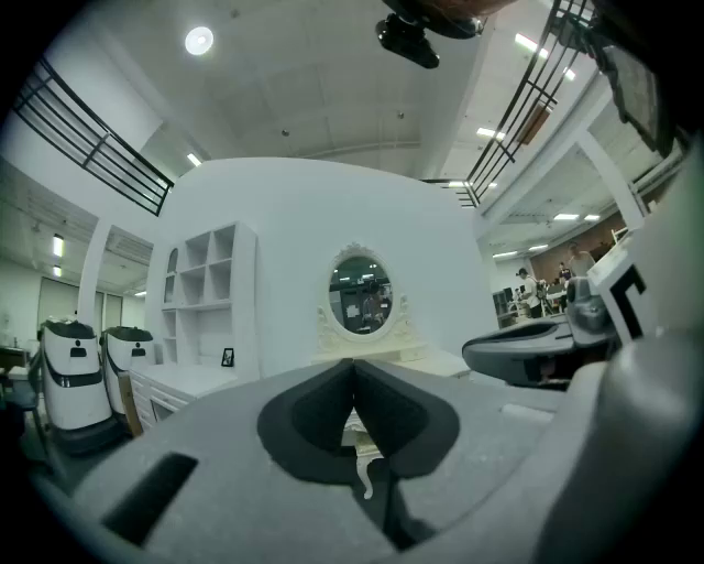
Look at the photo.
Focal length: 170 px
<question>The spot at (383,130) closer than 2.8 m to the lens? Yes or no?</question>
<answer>No.</answer>
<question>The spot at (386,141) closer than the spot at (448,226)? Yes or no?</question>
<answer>No.</answer>
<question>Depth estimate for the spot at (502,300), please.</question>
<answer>About 3.28 m.</answer>
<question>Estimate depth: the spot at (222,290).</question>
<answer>About 1.12 m.</answer>
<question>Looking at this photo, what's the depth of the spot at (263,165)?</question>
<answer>About 1.56 m.</answer>
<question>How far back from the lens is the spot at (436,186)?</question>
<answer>About 1.41 m.</answer>
